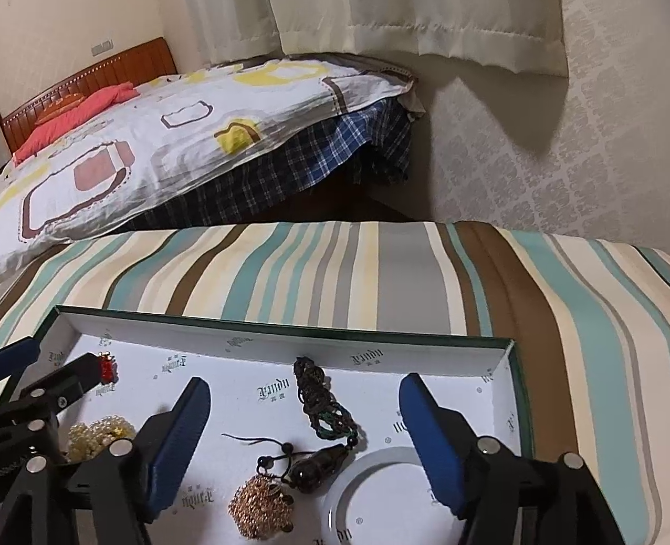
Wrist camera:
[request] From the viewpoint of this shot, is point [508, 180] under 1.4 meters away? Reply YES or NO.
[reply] YES.
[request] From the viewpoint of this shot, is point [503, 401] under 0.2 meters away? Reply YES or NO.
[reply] YES.
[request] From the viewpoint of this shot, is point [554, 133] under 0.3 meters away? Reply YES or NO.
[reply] NO.
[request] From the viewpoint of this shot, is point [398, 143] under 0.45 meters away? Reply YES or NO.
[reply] NO.
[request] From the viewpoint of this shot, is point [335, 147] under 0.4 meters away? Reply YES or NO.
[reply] NO.
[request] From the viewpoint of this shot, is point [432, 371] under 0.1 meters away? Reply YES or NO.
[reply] NO.
